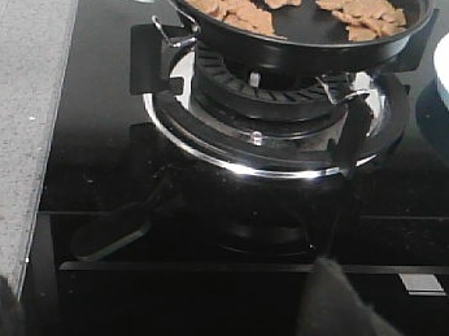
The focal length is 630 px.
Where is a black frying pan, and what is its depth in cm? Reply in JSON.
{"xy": [317, 48], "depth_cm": 33.8}
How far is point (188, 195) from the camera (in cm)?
37.8
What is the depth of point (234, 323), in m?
0.311
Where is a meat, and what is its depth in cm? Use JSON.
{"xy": [360, 7], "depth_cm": 41.0}
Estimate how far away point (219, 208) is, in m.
0.370
